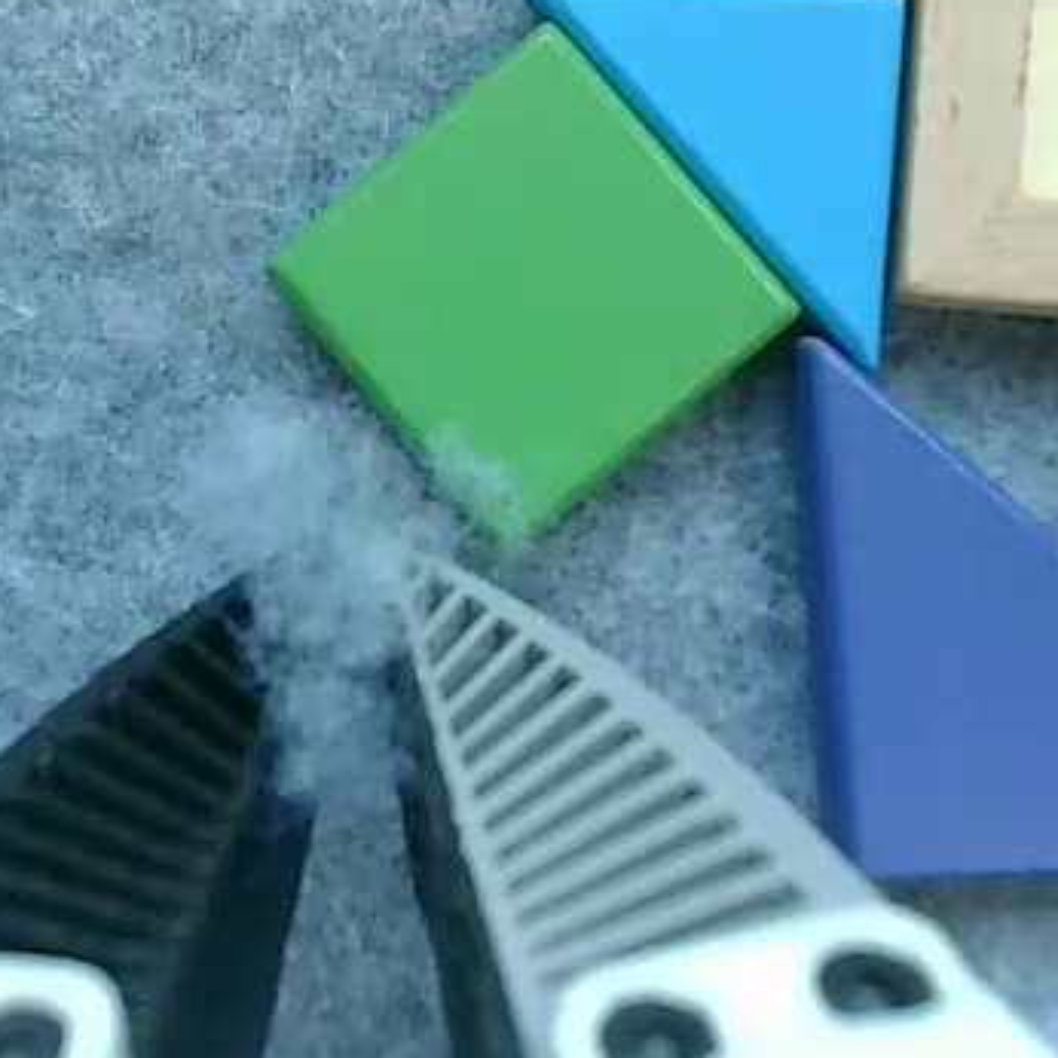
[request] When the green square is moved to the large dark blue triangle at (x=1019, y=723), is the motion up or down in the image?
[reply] Down.
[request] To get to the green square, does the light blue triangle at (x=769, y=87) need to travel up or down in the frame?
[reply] Down.
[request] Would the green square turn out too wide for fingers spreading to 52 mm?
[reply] No.
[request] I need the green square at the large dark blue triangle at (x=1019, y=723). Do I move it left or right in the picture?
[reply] Right.
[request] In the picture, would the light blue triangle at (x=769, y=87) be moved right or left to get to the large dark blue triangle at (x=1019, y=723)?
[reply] Right.
